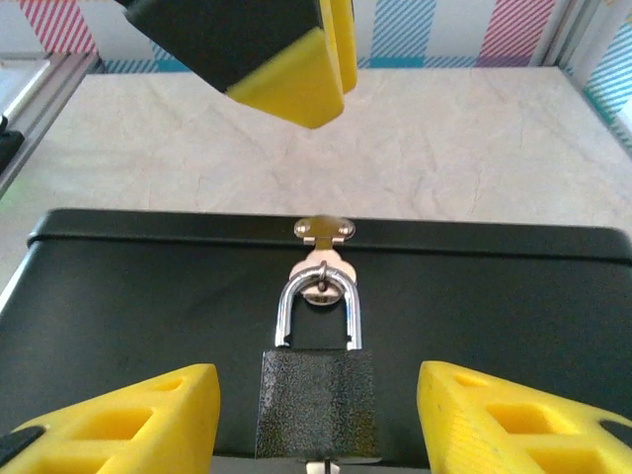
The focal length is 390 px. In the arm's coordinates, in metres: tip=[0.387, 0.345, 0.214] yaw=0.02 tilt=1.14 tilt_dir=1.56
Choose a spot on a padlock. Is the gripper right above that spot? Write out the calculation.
Padlock: pixel (318, 400)
Spot straight below the gripper: (315, 396)
Offset right in the picture ≈ 0.001 m
Offset up in the picture ≈ -0.001 m
Picture right, in the arm's axes = (cos(yaw), sin(yaw)) = (cos(0.02), sin(0.02)) = (1.000, 0.020)
Picture up, in the arm's axes = (-sin(yaw), cos(yaw)) = (-0.020, 1.000)
Move = offset right × picture right + offset up × picture up = 0.001 × (1.000, 0.020) + (-0.001) × (-0.020, 1.000) = (0.001, -0.001) m
Goal = tip + move = (0.387, 0.345) + (0.001, -0.001) = (0.388, 0.344) m
Length of the move = √(0.001² + (-0.001)²) = 0.001 m
Lined up (within 0.02 m)? 0.001 < 0.02, so yes
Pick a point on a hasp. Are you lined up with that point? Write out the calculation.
Hasp: pixel (324, 229)
Spot straight below the gripper: (315, 396)
Offset right in the picture ≈ 0.004 m
Offset up in the picture ≈ 0.063 m
Picture right, in the arm's axes = (cos(yaw), sin(yaw)) = (cos(0.02), sin(0.02)) = (1.000, 0.020)
Picture up, in the arm's axes = (-sin(yaw), cos(yaw)) = (-0.020, 1.000)
Move = offset right × picture right + offset up × picture up = 0.004 × (1.000, 0.020) + 0.063 × (-0.020, 1.000) = (0.003, 0.063) m
Goal = tip + move = (0.387, 0.345) + (0.003, 0.063) = (0.390, 0.408) m
Length of the move = √(0.003² + 0.063²) = 0.063 m
Lined up (within 0.02 m)? 0.063 ≥ 0.02, so no
